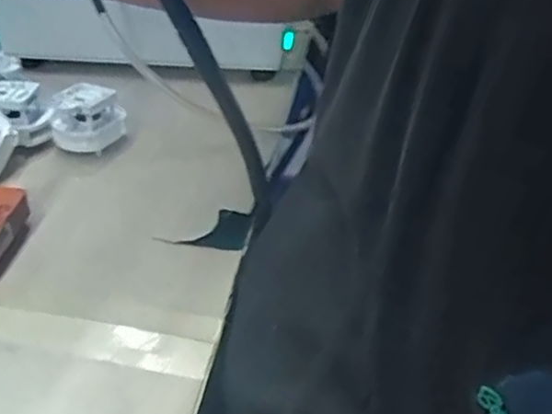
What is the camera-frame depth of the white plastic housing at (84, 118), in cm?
57.9
